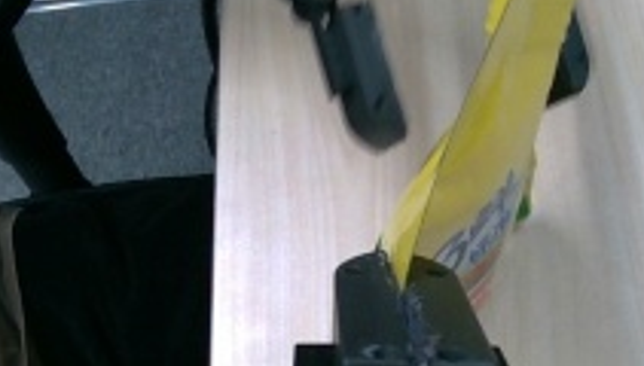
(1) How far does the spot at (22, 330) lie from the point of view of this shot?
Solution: 39.3 centimetres.
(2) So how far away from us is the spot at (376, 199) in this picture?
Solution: 31.8 centimetres.
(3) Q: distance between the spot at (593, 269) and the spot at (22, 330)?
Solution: 32.2 centimetres.
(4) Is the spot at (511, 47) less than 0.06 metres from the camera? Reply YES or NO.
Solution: NO.
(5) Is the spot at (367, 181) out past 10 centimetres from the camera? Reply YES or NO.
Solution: YES.
